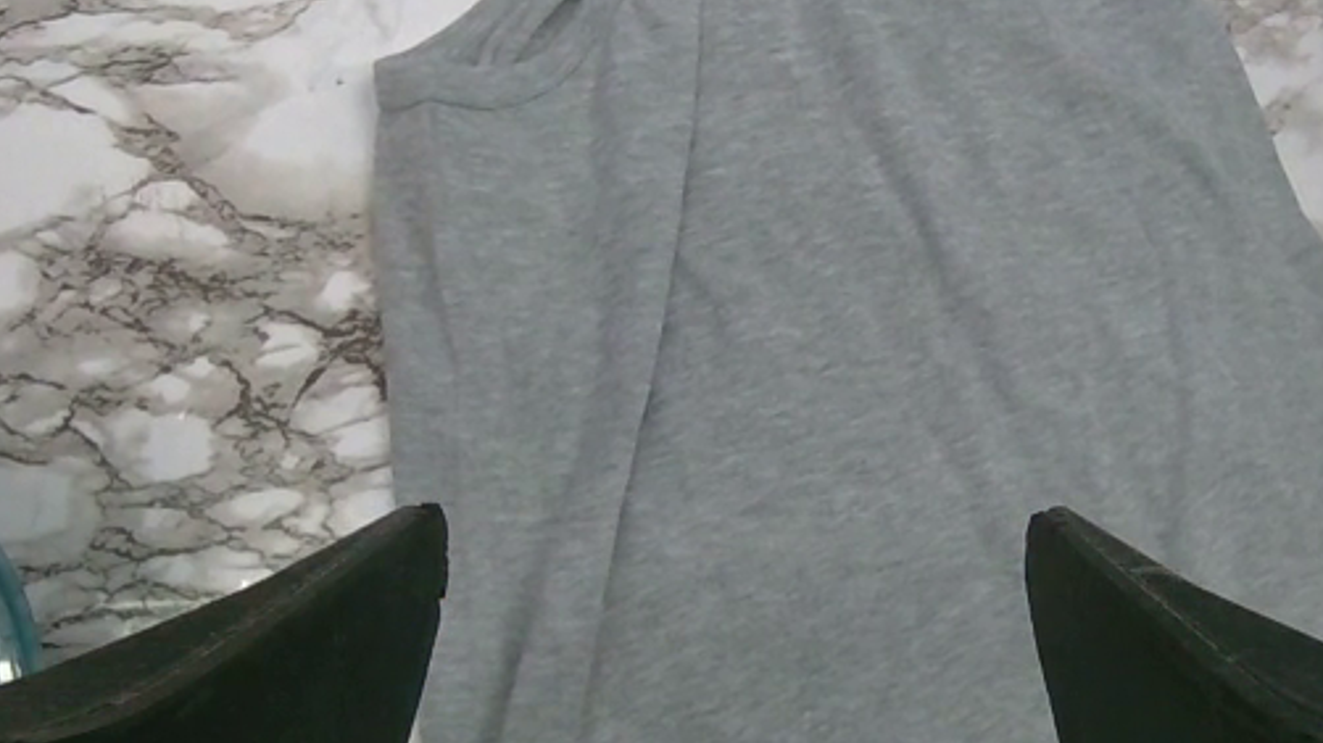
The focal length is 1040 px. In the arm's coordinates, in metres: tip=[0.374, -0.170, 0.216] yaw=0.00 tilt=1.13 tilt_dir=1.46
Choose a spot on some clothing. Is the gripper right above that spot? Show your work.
Clothing: at (842, 220)
Where the gripper would land: (612, 604)
Offset right in the image ~ 0.078 m
Offset up in the image ~ 0.140 m
Image right, in the arm's axes = (cos(yaw), sin(yaw)) = (cos(0.00), sin(0.00)) = (1.000, 0.000)
Image up, in the arm's axes = (-sin(yaw), cos(yaw)) = (0.000, 1.000)
Move = offset right * image right + offset up * image up = 0.078 * (1.000, 0.000) + 0.140 * (0.000, 1.000) = (0.078, 0.140) m
New position = tip + move = (0.374, -0.170) + (0.078, 0.140) = (0.452, -0.030) m
Distance to move = sqrt(0.078**2 + 0.140**2) = 0.160 m
Lined up (within 0.02 m)? 0.160 >= 0.02, so no
